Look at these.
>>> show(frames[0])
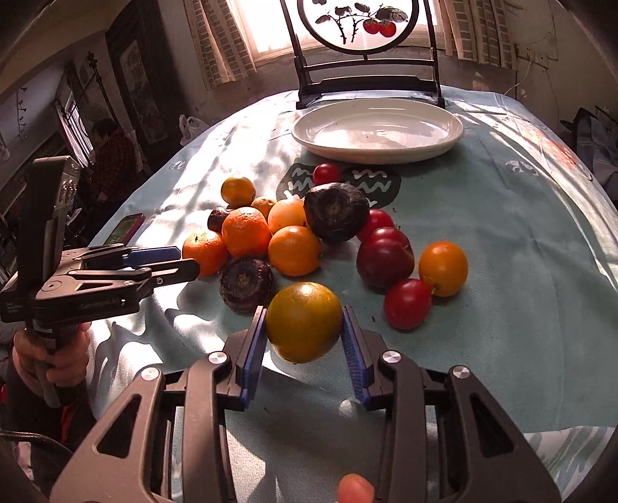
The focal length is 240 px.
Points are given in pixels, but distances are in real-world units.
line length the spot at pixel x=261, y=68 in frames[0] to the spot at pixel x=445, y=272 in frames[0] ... 144 cm.
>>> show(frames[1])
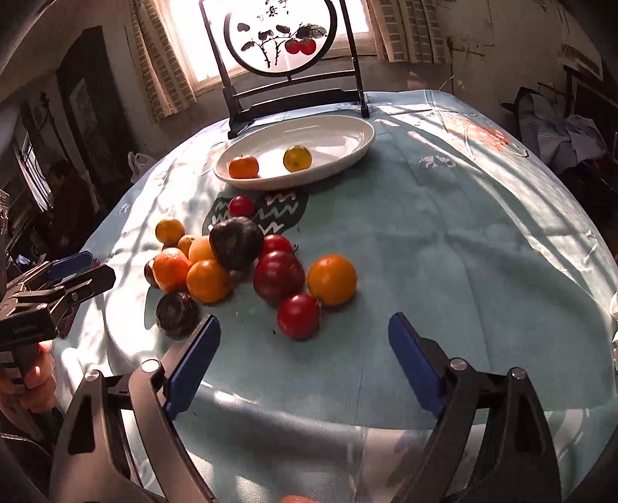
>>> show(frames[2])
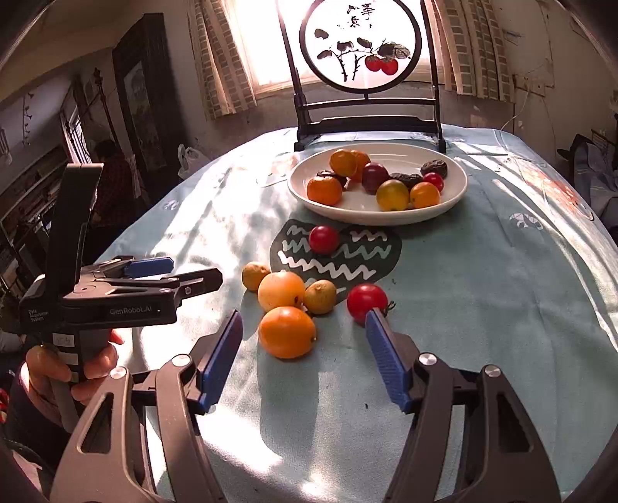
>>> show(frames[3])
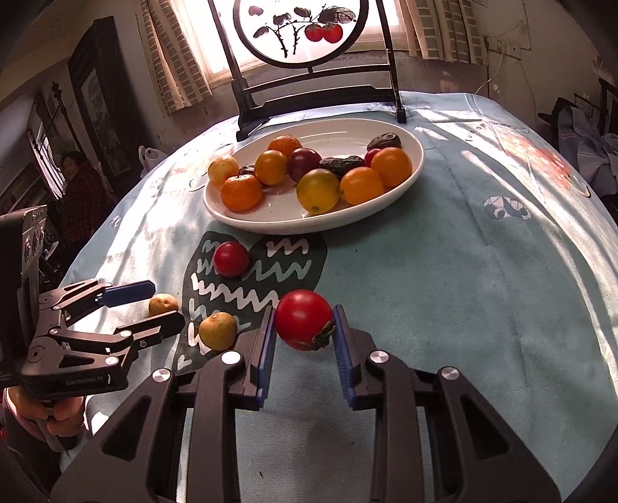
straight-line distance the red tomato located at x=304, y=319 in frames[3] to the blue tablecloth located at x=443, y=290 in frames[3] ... 10 cm.
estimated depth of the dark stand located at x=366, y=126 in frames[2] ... 52 cm.
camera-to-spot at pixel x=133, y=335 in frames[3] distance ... 12 cm.
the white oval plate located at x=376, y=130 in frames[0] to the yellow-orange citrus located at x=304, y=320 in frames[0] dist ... 34 cm.
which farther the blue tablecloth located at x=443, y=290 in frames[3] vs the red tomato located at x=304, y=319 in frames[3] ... The blue tablecloth.
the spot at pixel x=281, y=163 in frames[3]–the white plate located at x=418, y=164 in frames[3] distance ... 14 cm.
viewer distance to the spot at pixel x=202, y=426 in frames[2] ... 13 cm.
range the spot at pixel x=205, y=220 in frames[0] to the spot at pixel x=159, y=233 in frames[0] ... 8 cm.
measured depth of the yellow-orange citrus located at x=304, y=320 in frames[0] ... 10 cm.
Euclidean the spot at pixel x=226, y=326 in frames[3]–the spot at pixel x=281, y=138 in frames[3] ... 22 cm.
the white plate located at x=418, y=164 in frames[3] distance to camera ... 20 cm.
